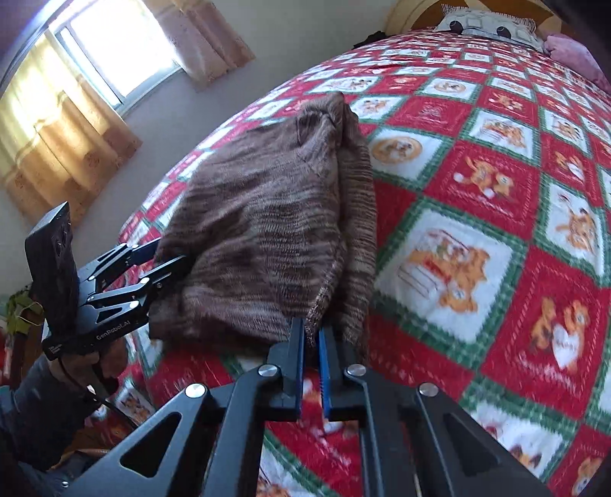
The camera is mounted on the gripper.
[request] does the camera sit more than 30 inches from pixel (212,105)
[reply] Yes
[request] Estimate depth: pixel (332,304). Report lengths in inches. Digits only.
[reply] 4.4
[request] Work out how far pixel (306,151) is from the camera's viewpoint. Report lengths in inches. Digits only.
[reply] 6.5
